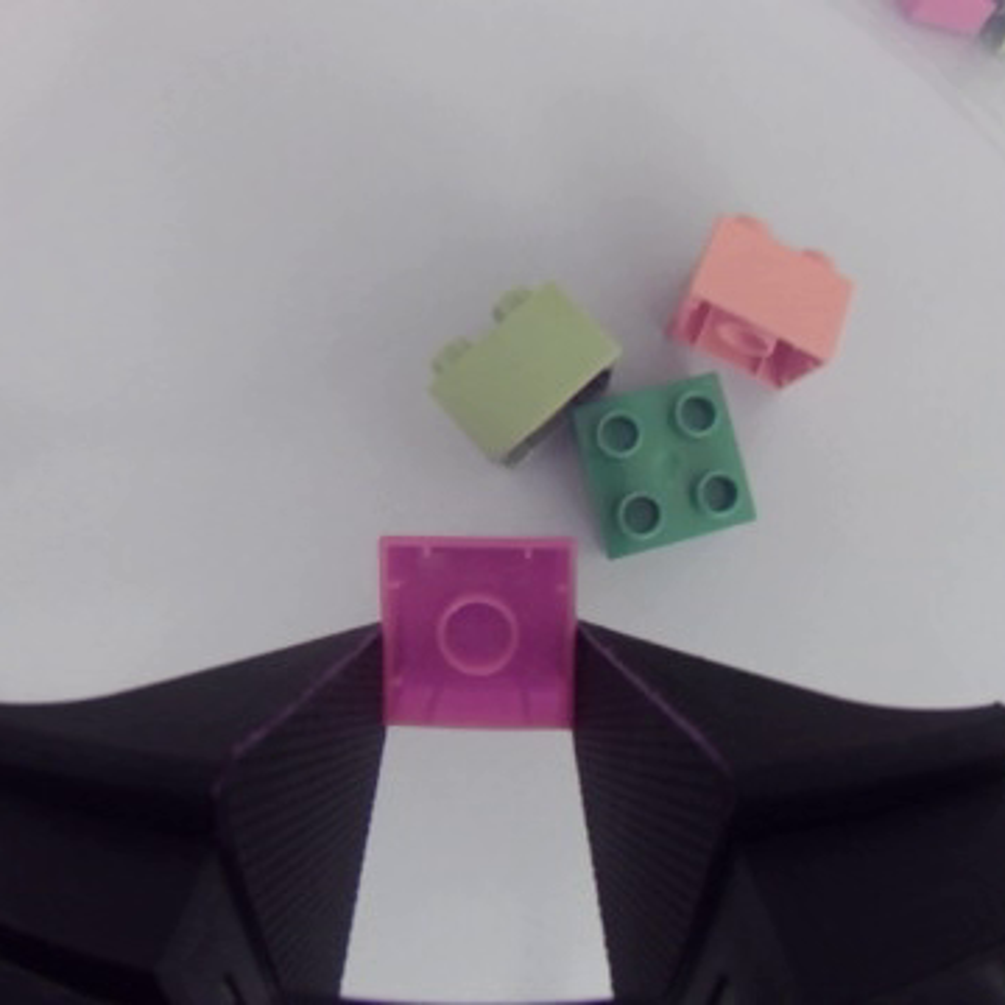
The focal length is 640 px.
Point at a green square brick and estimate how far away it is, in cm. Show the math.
Pixel: (660, 464)
Edges: (643, 389), (683, 540)
Apparent size = √((683 − 643)² + (540 − 389)²) = 156 px
Physical size ≈ 3.1 cm
Depth = focal length × physical size / apparent size = 640 × 3.1 / 156 = 12.7 cm
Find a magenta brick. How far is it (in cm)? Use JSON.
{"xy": [481, 615], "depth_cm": 9.7}
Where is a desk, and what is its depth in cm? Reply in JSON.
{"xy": [177, 280], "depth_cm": 15.8}
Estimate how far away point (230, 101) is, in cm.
16.1
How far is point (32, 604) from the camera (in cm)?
15.7
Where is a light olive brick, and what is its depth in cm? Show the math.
Pixel: (523, 364)
Edges: (459, 425), (584, 313)
Apparent size = √((584 − 459)² + (425 − 313)²) = 168 px
Physical size ≈ 3.1 cm
Depth = focal length × physical size / apparent size = 640 × 3.1 / 168 = 11.8 cm
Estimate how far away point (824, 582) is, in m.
0.13
